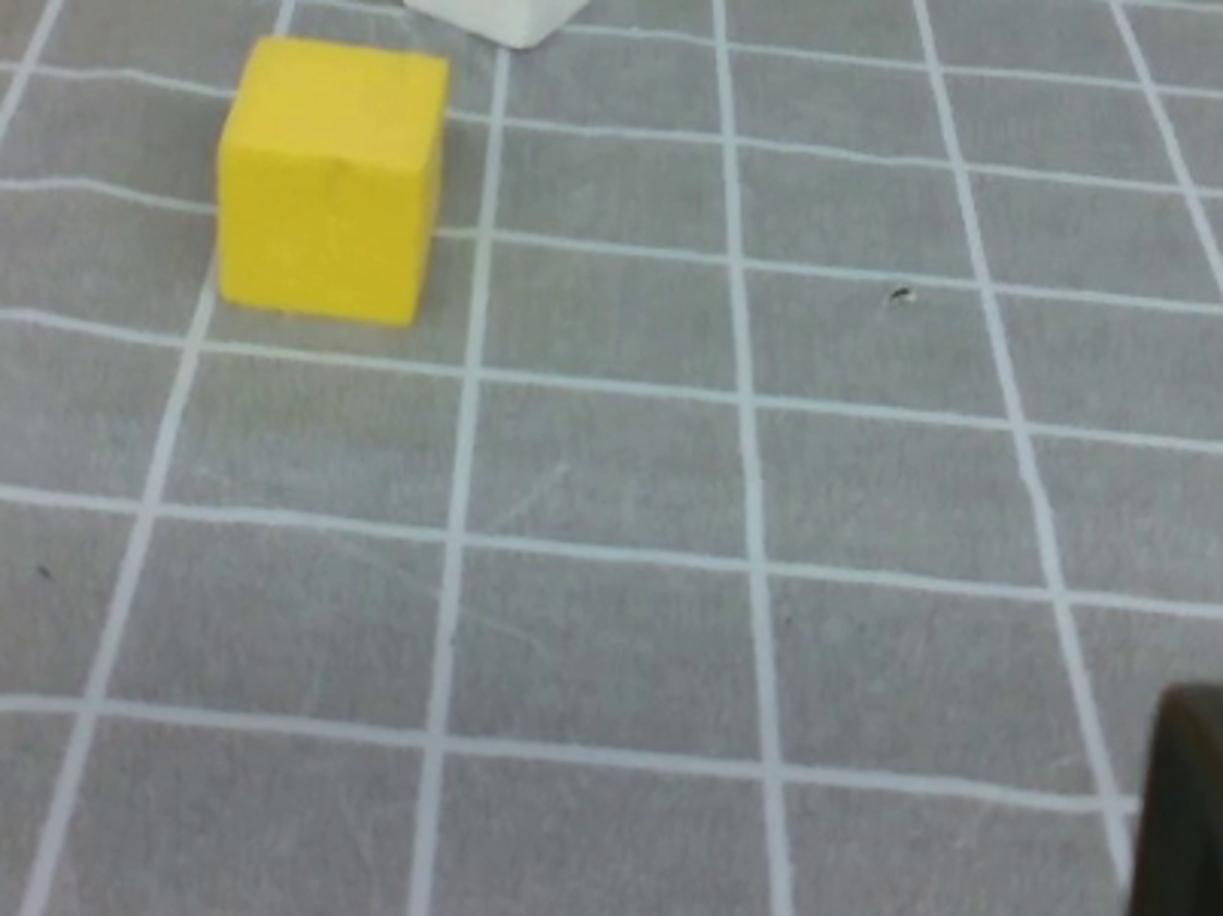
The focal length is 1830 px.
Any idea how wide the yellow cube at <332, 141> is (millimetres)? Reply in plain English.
The true width of the yellow cube at <332, 141> is 37 millimetres.
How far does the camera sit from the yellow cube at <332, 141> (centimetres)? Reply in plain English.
The range from the camera to the yellow cube at <332, 141> is 31.5 centimetres.
